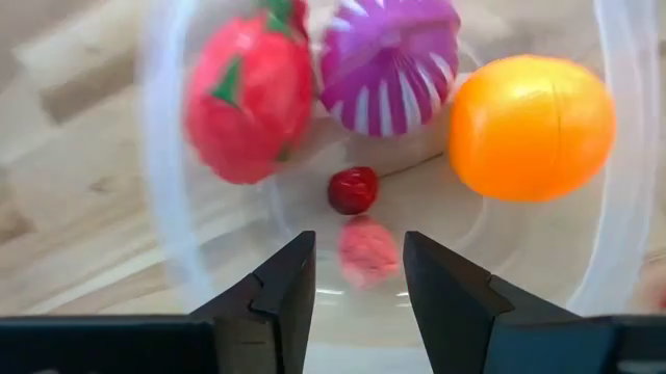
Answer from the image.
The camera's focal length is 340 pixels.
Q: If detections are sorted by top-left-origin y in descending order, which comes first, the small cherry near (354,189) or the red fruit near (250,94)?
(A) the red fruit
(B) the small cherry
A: B
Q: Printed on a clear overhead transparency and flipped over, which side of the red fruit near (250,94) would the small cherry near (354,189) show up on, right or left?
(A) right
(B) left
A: B
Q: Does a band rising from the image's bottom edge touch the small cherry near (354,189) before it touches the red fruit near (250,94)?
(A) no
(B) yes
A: B
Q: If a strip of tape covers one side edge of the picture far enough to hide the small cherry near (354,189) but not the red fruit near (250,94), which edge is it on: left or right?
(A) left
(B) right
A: B
